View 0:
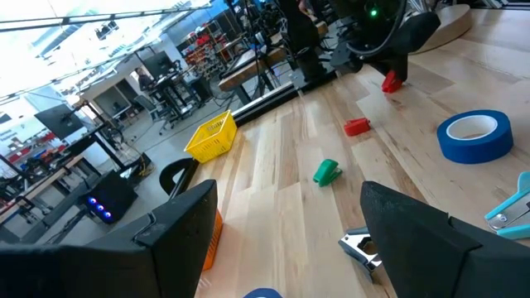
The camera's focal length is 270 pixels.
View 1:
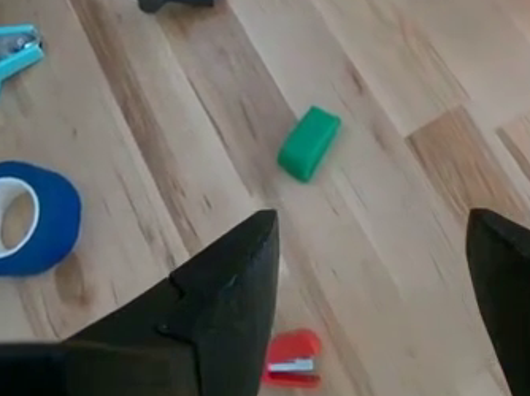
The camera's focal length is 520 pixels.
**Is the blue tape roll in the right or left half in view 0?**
Right

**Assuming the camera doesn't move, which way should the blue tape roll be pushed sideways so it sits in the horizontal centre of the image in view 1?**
Right

